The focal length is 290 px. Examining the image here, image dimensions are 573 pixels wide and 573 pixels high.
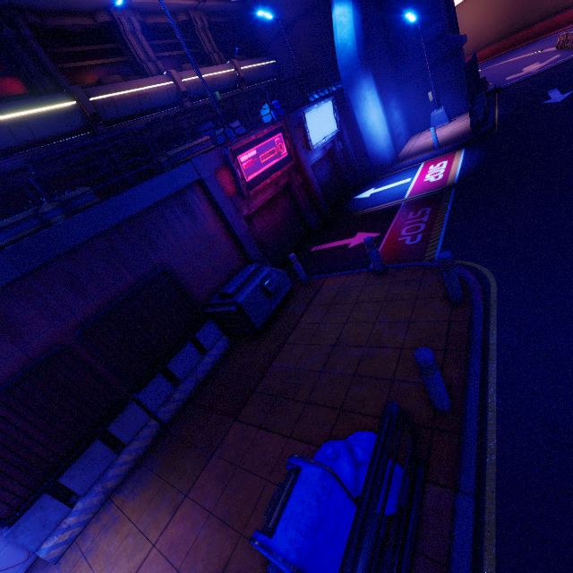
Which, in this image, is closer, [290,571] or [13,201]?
[290,571]

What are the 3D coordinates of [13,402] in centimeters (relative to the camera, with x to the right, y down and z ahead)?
(-490, 208, 514)

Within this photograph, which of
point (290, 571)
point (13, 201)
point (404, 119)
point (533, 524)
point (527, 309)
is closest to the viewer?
point (290, 571)

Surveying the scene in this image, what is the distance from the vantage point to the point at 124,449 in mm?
5883

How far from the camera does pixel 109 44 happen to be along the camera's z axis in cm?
1294

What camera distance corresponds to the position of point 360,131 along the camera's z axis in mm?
15688

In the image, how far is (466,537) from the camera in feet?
9.36

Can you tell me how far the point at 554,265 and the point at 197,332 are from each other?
7755mm

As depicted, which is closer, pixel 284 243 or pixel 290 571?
pixel 290 571

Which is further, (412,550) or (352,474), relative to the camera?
(352,474)

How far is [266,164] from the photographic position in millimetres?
10320

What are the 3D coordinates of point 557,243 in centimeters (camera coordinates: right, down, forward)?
(544, -87, 575)

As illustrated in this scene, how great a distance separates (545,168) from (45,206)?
42.2 ft

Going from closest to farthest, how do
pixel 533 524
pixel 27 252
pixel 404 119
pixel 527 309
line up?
pixel 533 524 < pixel 527 309 < pixel 27 252 < pixel 404 119

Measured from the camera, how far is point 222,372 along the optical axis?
7211 mm

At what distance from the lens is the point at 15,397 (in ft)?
15.9

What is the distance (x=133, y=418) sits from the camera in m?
6.08

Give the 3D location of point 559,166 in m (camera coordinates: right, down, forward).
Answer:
(7.70, -3.40, 8.09)

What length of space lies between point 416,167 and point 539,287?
1104 cm

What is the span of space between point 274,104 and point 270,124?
2.56m

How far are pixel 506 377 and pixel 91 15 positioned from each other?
63.4ft

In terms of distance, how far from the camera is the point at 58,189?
11047mm

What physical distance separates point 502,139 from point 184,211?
13047mm
